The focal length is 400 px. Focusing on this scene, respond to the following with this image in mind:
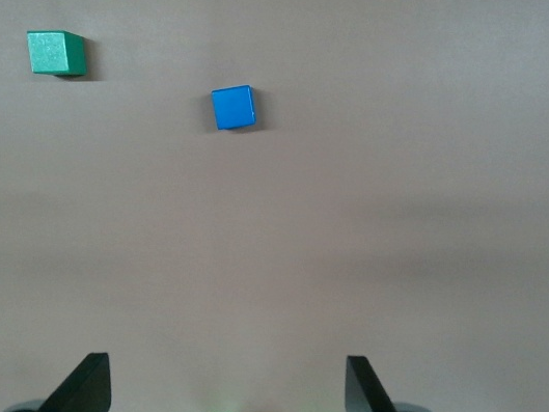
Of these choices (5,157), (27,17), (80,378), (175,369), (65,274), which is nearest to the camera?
(80,378)

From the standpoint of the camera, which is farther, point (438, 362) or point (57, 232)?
point (438, 362)

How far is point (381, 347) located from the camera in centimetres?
66.0

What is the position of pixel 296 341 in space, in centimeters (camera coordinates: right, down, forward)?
(3.6, 22.4, 65.5)

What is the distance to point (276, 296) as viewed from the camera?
2.080 feet

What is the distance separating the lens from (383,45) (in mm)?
545

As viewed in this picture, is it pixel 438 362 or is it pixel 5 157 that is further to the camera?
pixel 438 362

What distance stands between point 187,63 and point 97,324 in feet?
1.431

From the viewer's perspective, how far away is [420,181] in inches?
23.27

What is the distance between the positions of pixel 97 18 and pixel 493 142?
570mm

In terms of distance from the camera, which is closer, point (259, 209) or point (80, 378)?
point (80, 378)

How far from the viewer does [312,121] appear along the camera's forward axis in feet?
1.863

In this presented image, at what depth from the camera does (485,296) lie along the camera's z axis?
2.096 ft

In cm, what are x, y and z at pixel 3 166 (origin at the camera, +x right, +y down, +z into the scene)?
(-40.0, -5.9, 57.6)

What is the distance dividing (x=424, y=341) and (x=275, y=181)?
36.3 centimetres

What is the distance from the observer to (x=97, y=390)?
0.133 metres

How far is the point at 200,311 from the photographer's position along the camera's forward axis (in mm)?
639

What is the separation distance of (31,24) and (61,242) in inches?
12.19

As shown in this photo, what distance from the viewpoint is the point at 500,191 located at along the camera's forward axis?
597 mm

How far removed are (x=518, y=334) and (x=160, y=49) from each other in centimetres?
70.3

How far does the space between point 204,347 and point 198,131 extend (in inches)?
13.83

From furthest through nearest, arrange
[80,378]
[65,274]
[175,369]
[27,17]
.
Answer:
[175,369] > [65,274] > [27,17] > [80,378]

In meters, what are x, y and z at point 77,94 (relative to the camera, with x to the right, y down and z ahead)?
(-0.276, -0.155, 0.553)
